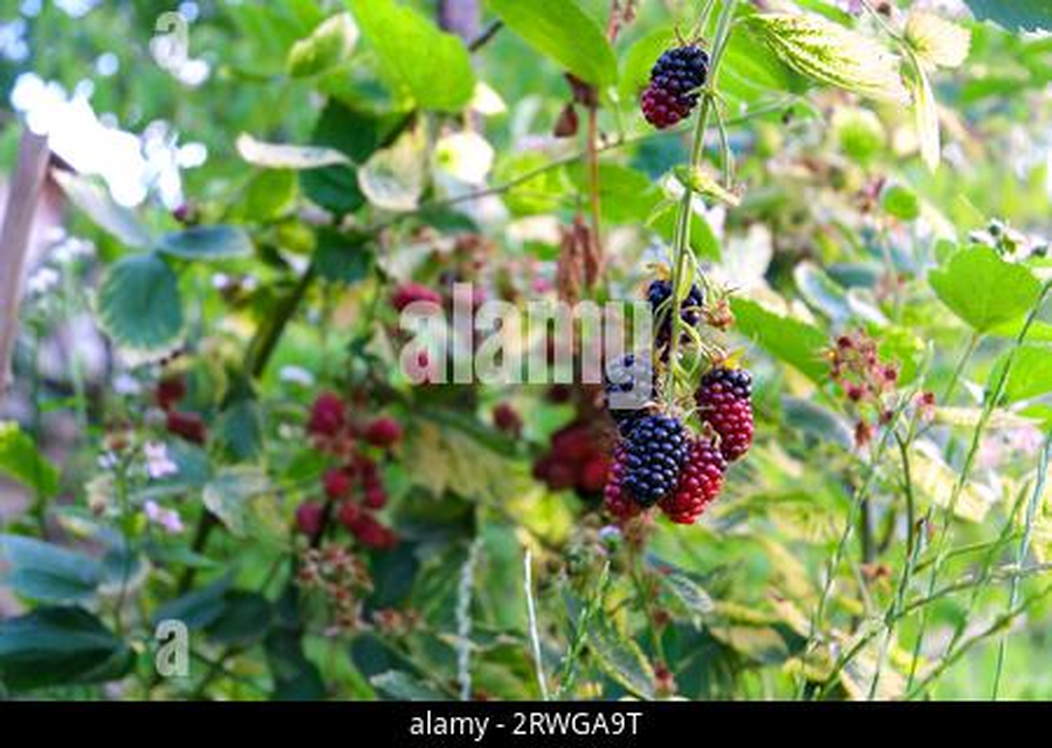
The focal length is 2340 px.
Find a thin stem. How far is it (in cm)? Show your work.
Position in the image: (534, 625)
Endpoints: (527, 552), (543, 700)
Size in pixels = √((543 - 527)² + (700 - 552)²) = 149 px
Physical size ≈ 3.5 cm
Distance from the camera = focal length · physical size / size in pixels = 2340 · 3.5 / 149 = 55.0 cm
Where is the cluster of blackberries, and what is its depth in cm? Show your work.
Position in the image: (681, 454)
Endpoints: (613, 515), (751, 389)
Size in pixels = √((751 - 613)² + (515 - 389)²) = 187 px
Physical size ≈ 4.2 cm
Distance from the camera = focal length · physical size / size in pixels = 2340 · 4.2 / 187 = 52.6 cm
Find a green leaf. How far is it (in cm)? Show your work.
Position in the image: (831, 54)
Endpoints: (749, 17), (905, 92)
Size in pixels = √((905 - 749)² + (92 - 17)²) = 173 px
Physical size ≈ 4.0 cm
Distance from the camera = focal length · physical size / size in pixels = 2340 · 4.0 / 173 = 54.1 cm
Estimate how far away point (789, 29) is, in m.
0.547
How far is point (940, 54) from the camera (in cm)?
56.7
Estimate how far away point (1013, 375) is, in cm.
61.7
